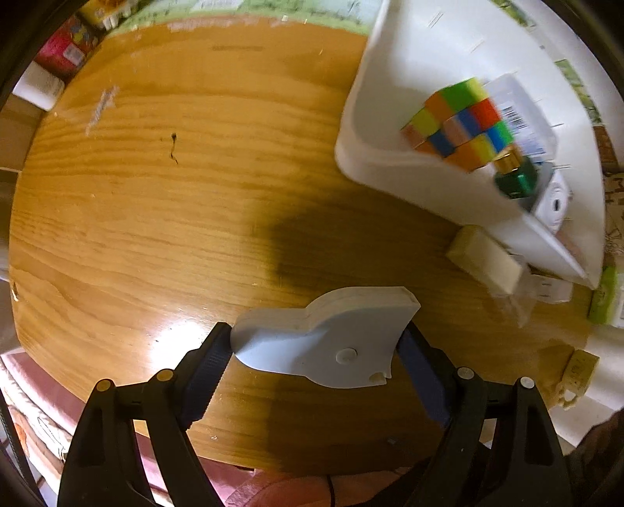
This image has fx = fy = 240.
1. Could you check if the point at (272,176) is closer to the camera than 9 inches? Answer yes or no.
Yes.
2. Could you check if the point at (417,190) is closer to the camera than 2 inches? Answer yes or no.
No.
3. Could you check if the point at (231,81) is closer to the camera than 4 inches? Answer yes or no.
No.
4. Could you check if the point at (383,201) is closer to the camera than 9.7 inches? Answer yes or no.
Yes.
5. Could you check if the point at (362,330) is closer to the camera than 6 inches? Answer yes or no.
Yes.
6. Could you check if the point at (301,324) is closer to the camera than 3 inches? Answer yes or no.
No.
